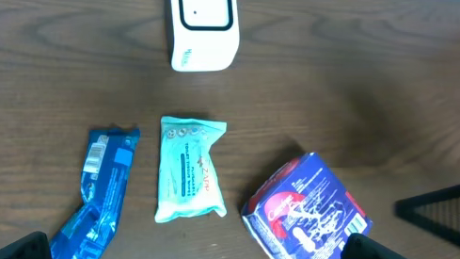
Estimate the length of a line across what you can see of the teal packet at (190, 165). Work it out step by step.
Physical size ≈ 11.8 cm
Edge pixels: (190, 119), (190, 216)
Size in the image = 216 - 119 = 97 px
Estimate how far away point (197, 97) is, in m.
0.427
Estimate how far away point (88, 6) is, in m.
0.434
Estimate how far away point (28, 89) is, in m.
0.375
